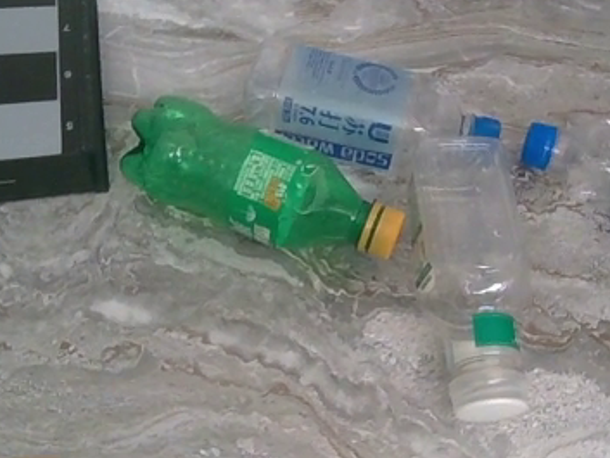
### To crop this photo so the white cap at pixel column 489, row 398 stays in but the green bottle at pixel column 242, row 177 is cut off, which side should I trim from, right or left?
Left.

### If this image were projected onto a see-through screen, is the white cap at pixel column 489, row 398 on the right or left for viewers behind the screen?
Left.

